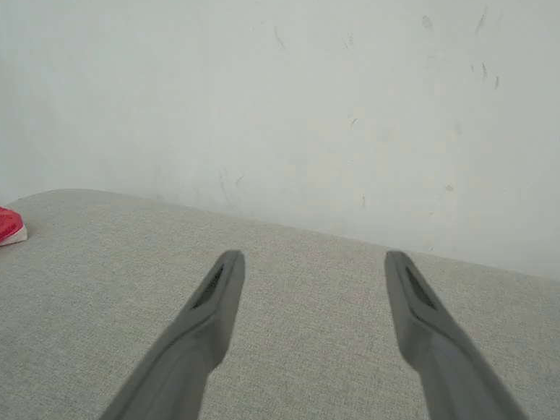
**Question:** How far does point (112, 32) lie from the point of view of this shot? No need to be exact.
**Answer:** Its depth is about 62 cm.

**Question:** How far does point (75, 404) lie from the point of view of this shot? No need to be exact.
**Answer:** Its depth is about 25 cm.

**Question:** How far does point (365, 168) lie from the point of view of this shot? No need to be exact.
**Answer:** Its depth is about 54 cm.

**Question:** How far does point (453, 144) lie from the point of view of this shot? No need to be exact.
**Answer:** Its depth is about 47 cm.

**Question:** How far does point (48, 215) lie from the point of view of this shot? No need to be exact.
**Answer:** Its depth is about 52 cm.

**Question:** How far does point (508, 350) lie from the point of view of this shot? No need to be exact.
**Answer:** Its depth is about 28 cm.

